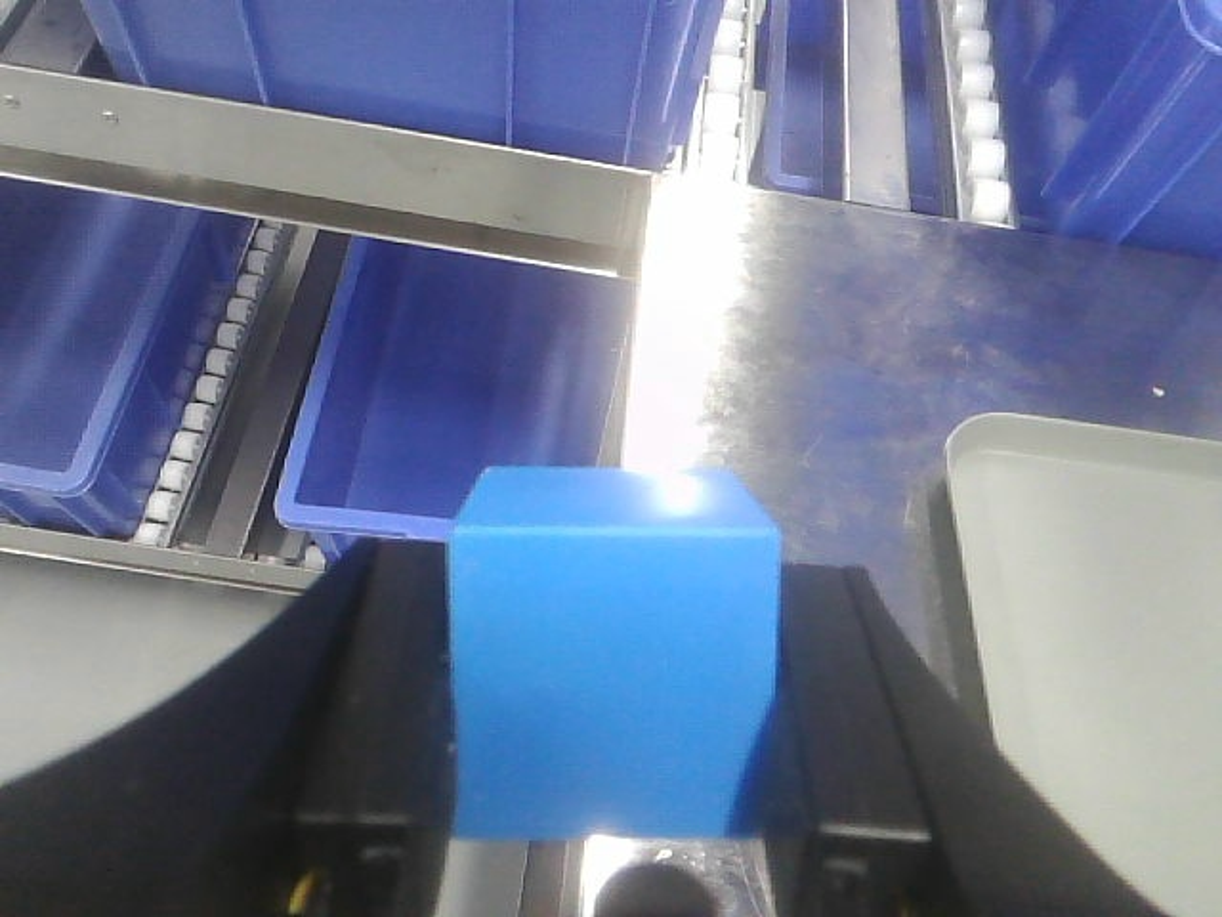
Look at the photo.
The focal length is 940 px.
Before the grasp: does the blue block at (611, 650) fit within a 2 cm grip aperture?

Nope.

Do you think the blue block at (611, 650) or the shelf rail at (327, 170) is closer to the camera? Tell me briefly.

Should be the blue block.

